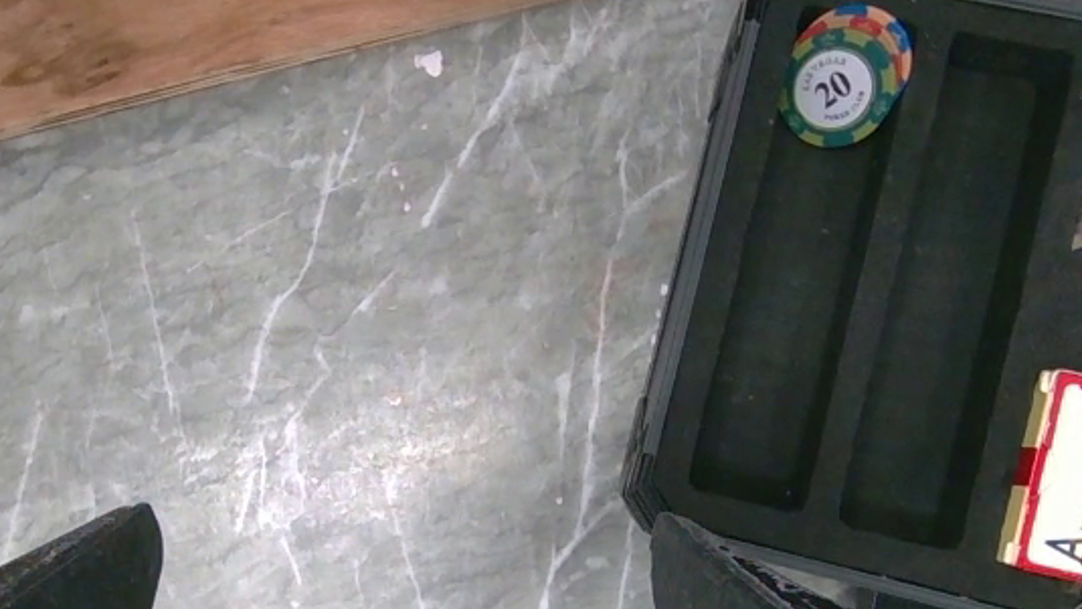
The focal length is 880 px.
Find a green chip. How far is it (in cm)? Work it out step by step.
Position in the image: (840, 94)
Edge pixels: (786, 73), (893, 104)
Span in pixels = √((893 - 786)² + (104 - 73)²) = 111 px
Actual span ≈ 3.8 cm
Depth = focal length · actual span / span in pixels = 880 · 3.8 / 111 = 30.1 cm
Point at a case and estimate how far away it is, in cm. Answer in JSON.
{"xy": [888, 292], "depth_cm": 29.4}
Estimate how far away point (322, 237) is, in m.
0.370
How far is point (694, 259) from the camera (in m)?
0.304
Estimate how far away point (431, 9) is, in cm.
35.8
